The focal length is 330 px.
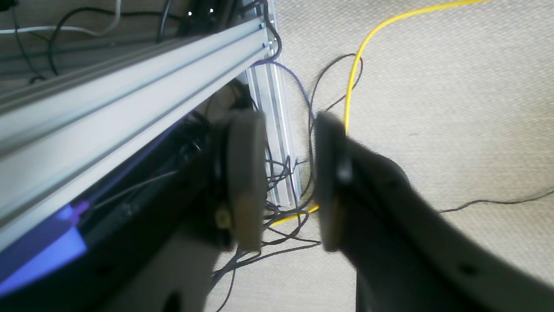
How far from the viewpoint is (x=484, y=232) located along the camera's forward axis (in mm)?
793

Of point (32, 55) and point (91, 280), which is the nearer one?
point (91, 280)

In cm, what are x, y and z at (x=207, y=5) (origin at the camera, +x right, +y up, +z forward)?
(-9.5, 20.6, 45.4)

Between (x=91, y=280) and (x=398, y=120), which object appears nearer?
(x=91, y=280)

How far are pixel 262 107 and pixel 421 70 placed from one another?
330mm

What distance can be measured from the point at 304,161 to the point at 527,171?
0.491 m

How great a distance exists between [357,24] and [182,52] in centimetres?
42.3

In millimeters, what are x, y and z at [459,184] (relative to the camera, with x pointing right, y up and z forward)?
(423, -66, 749)

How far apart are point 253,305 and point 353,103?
792 mm

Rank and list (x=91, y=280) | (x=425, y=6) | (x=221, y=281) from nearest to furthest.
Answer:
1. (x=91, y=280)
2. (x=425, y=6)
3. (x=221, y=281)

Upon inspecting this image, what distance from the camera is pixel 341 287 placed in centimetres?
99.9

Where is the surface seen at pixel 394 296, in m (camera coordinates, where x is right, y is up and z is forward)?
(0.025, -0.030, 0.069)

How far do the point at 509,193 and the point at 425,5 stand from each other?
0.465m

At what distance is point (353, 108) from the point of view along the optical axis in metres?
0.717

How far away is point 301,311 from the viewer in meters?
1.097

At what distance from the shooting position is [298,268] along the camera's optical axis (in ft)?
3.275

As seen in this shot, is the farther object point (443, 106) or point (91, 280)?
point (443, 106)

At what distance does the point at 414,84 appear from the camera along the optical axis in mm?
665

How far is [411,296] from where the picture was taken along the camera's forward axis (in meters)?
0.063

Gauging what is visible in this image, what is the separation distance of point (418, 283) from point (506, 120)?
752 millimetres

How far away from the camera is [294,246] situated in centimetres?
95.6

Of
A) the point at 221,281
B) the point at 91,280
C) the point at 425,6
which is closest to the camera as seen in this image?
the point at 91,280

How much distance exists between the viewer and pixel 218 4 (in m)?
0.456
